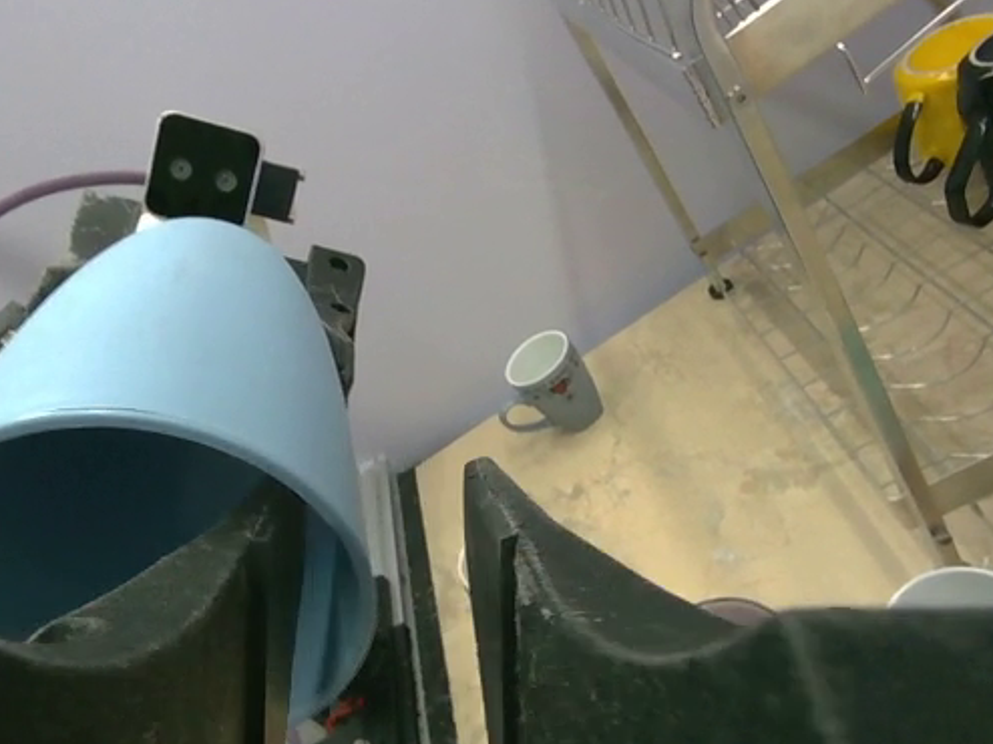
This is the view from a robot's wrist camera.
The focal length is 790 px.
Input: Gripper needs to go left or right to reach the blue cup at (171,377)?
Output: From what I can see, left.
